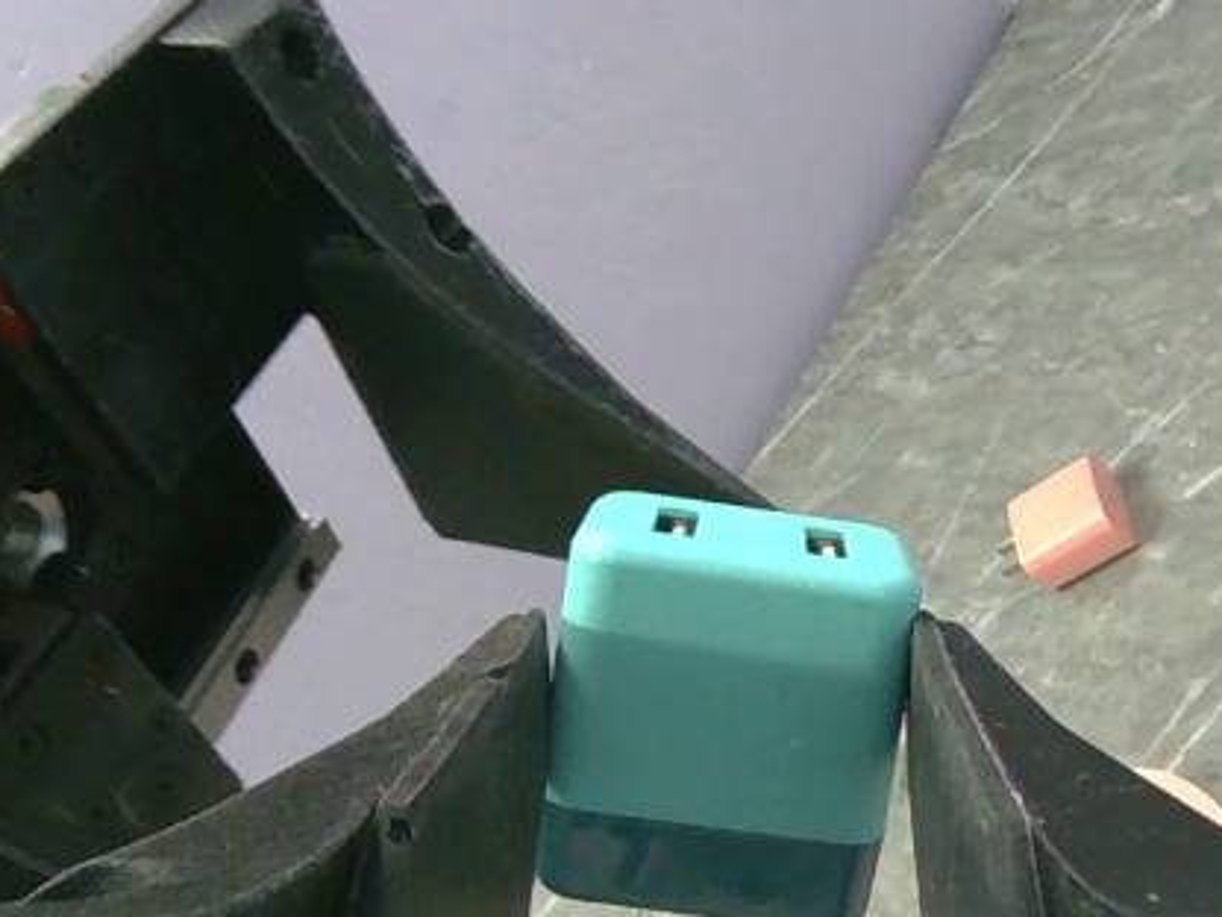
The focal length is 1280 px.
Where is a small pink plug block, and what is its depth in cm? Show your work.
Position in the image: (1073, 530)
Opposite edges: (1018, 553), (1121, 495)
Size in the image = √((1121 − 1018)² + (553 − 495)²) = 118 px
Physical size ≈ 4.8 cm
Depth = focal length × physical size / size in the image = 1280 × 4.8 / 118 = 52.1 cm
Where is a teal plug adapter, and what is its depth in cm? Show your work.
Position in the image: (735, 609)
Opposite edges: (693, 913), (754, 509)
Size in the image = √((754 − 693)² + (913 − 509)²) = 409 px
Physical size ≈ 4.8 cm
Depth = focal length × physical size / size in the image = 1280 × 4.8 / 409 = 15.0 cm
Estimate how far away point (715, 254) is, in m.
0.771
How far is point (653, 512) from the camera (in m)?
0.151
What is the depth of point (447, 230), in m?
0.201
